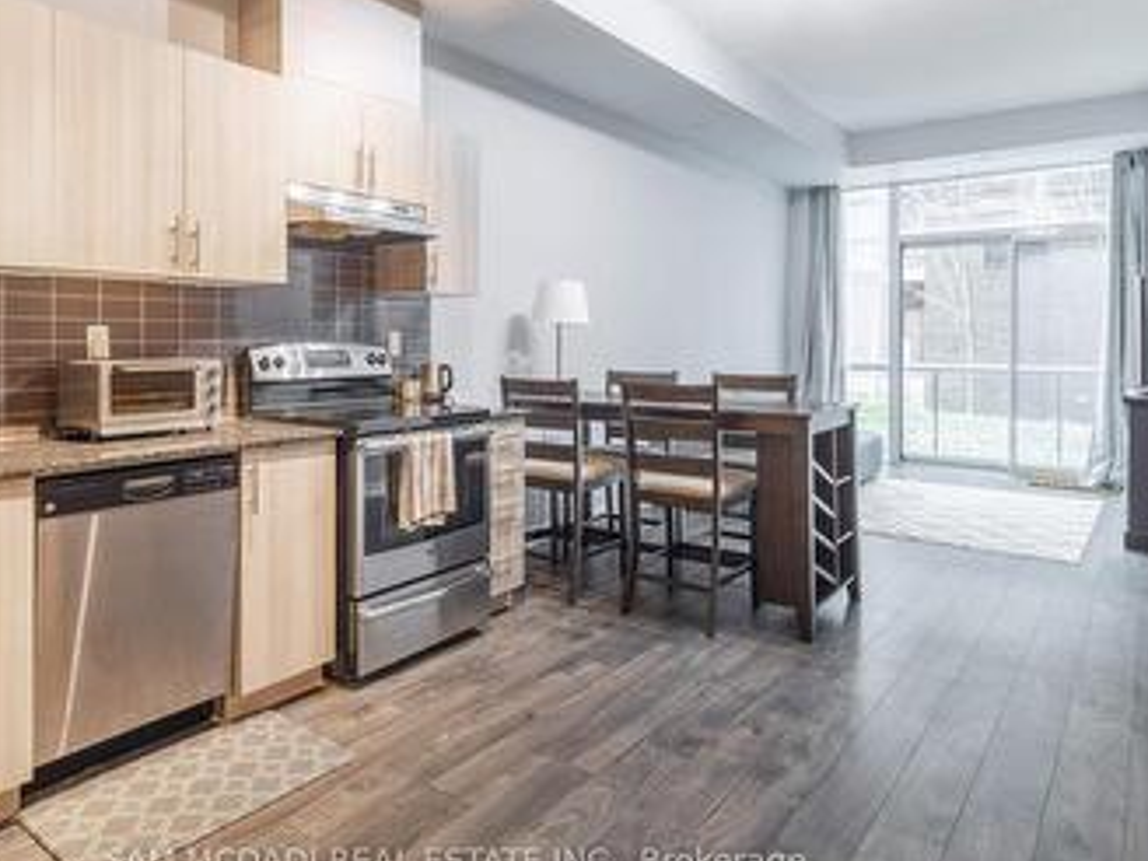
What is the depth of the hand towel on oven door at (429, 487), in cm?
312.9
